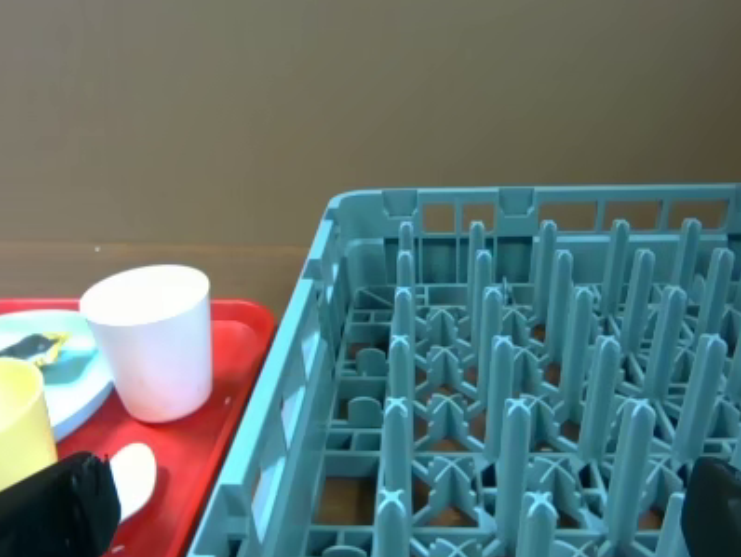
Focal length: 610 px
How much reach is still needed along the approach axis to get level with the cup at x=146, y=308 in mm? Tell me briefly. Approx. 253 mm.
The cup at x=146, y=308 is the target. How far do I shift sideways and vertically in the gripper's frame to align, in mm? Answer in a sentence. It's 155 mm left and 109 mm down in the gripper's frame.
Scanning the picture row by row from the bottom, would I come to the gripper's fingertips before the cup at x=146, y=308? Yes.
